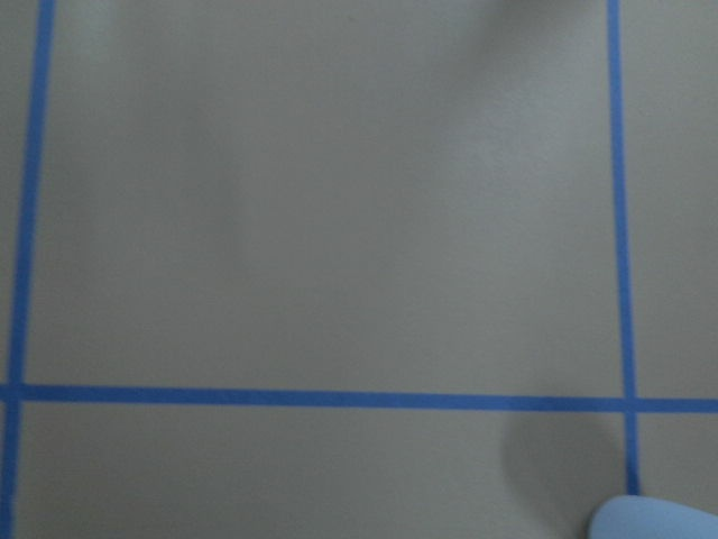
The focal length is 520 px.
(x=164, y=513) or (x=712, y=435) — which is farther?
(x=712, y=435)

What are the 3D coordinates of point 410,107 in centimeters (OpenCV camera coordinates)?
(3.5, -11.6, 36.6)

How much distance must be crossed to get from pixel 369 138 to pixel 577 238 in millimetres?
164

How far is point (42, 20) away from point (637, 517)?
0.486m

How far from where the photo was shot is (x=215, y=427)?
32.7cm

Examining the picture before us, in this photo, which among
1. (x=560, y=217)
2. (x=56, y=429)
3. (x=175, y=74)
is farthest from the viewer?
(x=560, y=217)

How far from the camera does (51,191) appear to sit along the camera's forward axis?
1.073ft

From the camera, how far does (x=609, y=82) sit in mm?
390

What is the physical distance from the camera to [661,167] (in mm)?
389

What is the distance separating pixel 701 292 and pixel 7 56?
0.504 meters

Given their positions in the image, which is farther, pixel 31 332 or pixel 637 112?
pixel 637 112

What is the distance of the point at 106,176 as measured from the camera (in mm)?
333

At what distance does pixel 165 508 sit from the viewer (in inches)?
12.55

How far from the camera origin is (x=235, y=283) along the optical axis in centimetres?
33.7

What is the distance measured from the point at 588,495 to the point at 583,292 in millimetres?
139

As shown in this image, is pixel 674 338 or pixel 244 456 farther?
pixel 674 338

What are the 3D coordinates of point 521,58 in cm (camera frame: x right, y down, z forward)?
(11.8, -15.6, 38.1)

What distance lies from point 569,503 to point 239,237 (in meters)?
0.285

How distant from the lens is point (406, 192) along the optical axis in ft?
1.179

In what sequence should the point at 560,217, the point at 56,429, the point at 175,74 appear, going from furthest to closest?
the point at 560,217, the point at 175,74, the point at 56,429

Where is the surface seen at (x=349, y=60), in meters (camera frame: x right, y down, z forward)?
(-0.007, -0.148, 0.363)

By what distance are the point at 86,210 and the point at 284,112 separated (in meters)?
0.141

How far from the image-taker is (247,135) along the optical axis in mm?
348
